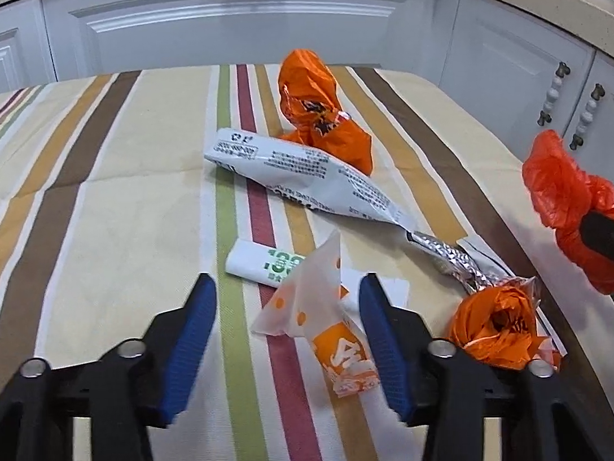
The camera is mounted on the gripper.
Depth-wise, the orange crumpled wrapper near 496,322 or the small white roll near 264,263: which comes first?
orange crumpled wrapper

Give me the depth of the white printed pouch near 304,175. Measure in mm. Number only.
199

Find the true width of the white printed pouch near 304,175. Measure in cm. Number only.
3.4

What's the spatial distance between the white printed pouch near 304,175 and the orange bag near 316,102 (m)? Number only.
0.056

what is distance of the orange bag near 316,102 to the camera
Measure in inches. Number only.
8.8

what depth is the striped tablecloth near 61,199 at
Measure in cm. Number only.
20.2

